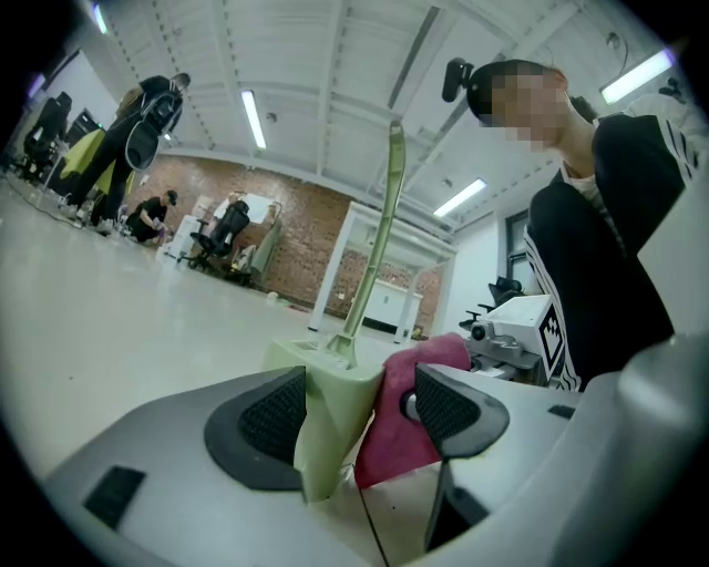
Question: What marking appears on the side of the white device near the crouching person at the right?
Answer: It bears a black and white square marker pattern.

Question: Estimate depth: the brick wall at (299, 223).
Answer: Around 3.03 m

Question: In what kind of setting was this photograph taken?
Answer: It was taken in a large indoor workspace with a pale, smooth floor and a white ceiling.

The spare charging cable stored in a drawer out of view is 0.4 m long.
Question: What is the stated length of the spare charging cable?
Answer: It is 0.4 m.

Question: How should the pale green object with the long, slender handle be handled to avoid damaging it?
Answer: It should be gripped gently and kept upright, without bending its slender handle.

